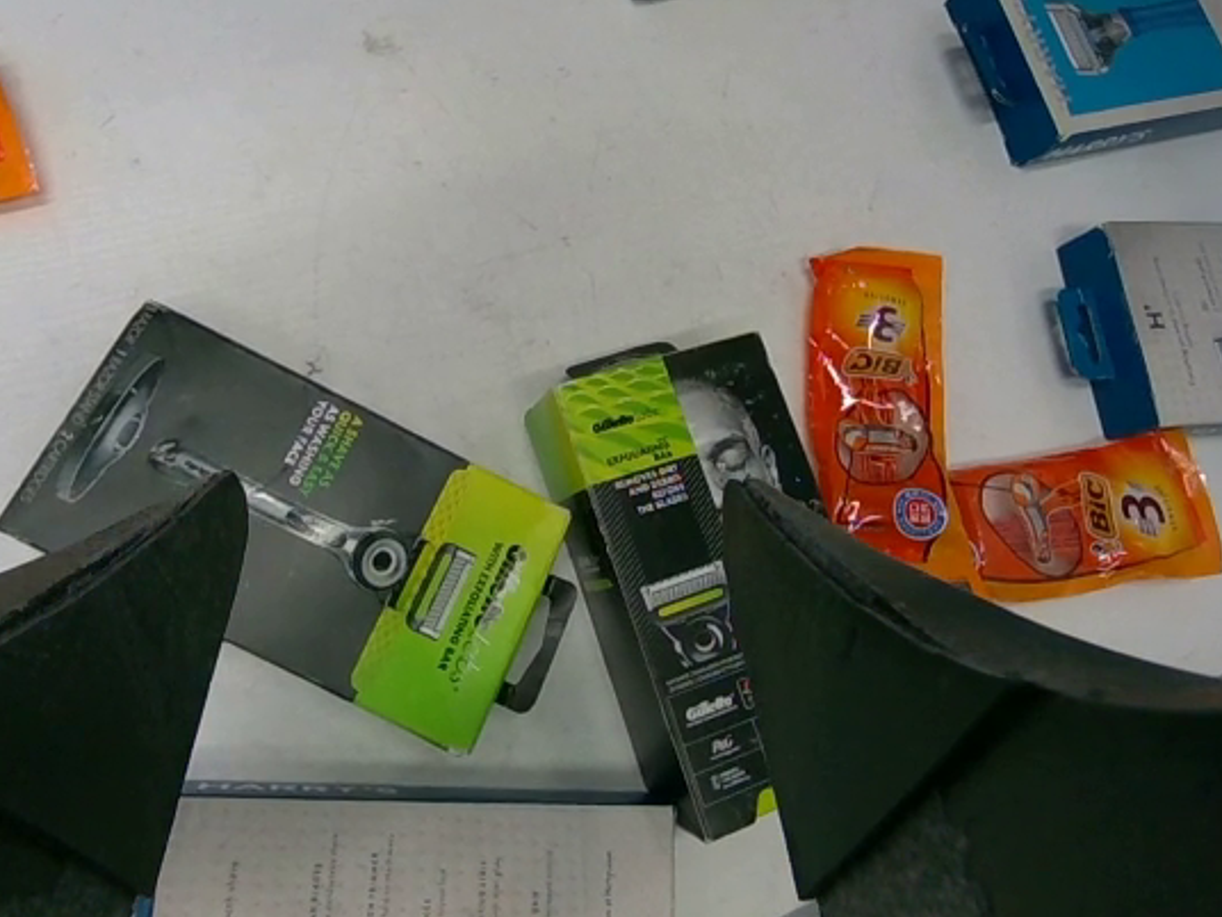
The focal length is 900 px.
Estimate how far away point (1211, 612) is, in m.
0.460
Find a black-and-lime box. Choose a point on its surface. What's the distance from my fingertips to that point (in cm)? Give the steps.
Where the fingertips would meet: at (487, 492), depth ~ 14.9 cm
Black-and-lime box: at (397, 562), depth ~ 32.9 cm
Forward = object depth - fingertip depth = 32.9 - 14.9 = 18.0 cm
Right of the fingertips ~ -3.9 cm
Down from the fingertips ~ 4.6 cm
Distance = sqrt(forward**2 + right**2 + down**2) = sqrt(18.0**2 + (-3.9)**2 + 4.6**2) = 19.0 cm
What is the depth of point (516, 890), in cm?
32.5
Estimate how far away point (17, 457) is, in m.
0.359
